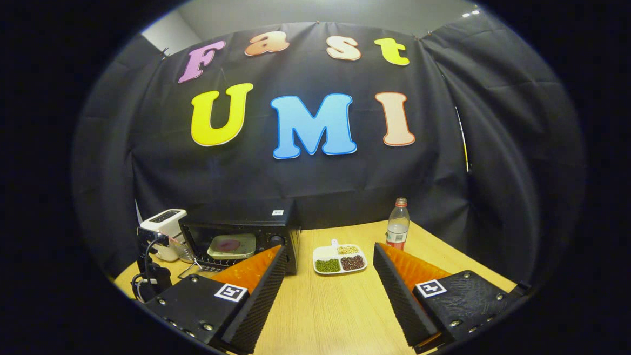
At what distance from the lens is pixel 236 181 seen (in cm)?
66.1

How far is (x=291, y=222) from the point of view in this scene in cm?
45.5

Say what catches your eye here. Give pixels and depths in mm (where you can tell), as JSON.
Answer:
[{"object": "tray", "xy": [232, 246]}, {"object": "plastic bottle", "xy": [398, 231], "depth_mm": 402}]

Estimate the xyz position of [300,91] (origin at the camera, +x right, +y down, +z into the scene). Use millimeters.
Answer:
(-67, -400, 633)

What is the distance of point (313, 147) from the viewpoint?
2.134ft

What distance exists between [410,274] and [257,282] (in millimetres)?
96

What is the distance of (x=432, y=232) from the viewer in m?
0.686

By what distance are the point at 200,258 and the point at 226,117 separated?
2.010 feet

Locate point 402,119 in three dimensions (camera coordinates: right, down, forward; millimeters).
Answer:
(380, -292, 658)

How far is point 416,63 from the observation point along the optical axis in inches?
24.97

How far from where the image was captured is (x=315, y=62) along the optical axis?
0.624 m

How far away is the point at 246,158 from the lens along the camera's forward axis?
2.132 feet

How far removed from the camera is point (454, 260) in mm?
329

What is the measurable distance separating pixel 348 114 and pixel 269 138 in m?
0.332

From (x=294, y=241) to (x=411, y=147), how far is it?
63.2cm
